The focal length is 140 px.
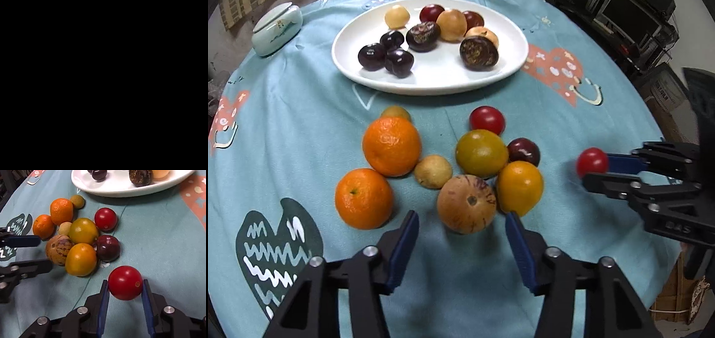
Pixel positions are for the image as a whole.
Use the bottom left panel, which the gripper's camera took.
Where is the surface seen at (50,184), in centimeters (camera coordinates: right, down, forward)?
(-14.9, -18.4, 32.4)

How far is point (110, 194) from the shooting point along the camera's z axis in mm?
180

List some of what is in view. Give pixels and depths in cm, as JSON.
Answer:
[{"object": "red cherry tomato", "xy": [125, 283], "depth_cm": 10.2}]

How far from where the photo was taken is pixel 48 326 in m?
0.066

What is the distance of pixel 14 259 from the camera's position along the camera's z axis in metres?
0.256

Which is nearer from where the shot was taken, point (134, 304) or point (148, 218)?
point (134, 304)

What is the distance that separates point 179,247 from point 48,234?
20.2 cm

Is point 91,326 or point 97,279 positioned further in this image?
point 97,279

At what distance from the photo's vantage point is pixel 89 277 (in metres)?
0.173

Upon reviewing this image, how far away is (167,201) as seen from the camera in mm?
173

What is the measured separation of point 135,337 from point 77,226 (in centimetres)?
14.6

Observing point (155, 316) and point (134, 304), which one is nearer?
point (155, 316)

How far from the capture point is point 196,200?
15.4 cm

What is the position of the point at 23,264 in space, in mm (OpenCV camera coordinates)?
(-87, 12, 132)

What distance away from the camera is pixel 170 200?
171 mm

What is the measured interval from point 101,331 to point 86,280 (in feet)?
0.345

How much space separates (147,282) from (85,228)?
0.335 feet

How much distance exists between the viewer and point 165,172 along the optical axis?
170 millimetres
